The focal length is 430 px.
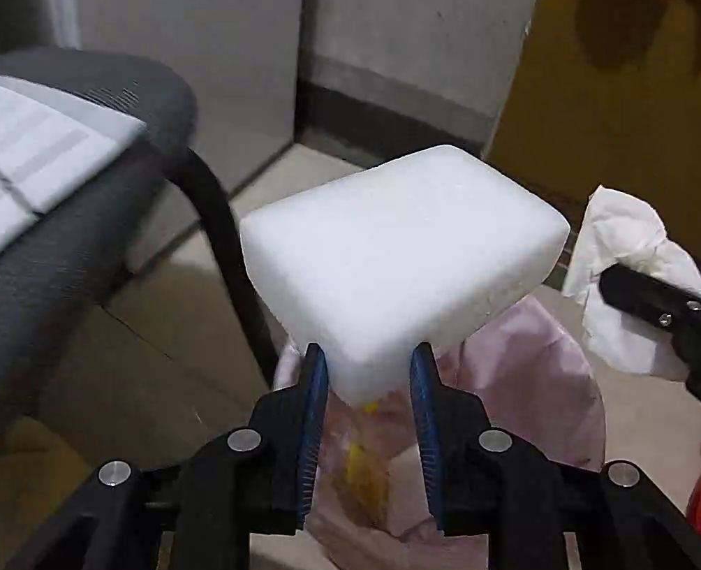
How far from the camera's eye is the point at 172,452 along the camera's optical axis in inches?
19.77

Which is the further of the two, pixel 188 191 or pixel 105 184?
pixel 188 191

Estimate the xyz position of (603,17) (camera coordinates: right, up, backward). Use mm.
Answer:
(425, 442, -527)

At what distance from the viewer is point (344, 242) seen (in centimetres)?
13.0

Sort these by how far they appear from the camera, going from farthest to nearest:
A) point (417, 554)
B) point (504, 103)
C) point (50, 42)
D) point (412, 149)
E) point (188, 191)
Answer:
point (412, 149) > point (504, 103) > point (50, 42) > point (417, 554) > point (188, 191)

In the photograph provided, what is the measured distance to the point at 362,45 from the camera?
81.2 centimetres

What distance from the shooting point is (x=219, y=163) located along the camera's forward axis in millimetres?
738

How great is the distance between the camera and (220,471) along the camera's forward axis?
7.1 centimetres

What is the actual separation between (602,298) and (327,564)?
45.0cm

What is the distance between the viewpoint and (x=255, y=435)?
0.267ft

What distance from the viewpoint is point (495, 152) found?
80.9 centimetres

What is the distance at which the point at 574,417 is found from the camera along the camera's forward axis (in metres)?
0.33

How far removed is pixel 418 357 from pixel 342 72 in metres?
0.91

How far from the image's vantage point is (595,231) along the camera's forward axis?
0.16 meters

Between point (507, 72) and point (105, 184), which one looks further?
point (507, 72)

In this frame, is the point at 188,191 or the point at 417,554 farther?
the point at 417,554

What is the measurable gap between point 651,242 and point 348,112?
2.893 ft

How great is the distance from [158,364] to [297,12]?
26.84 inches

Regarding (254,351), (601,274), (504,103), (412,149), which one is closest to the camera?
(601,274)

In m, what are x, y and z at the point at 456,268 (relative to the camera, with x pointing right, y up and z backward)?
(0.031, 0.005, -0.125)

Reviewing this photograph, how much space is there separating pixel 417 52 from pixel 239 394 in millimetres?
716

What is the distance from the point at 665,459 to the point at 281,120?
1006 millimetres

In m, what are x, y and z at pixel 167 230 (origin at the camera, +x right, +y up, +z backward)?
(-0.319, 0.090, -0.698)
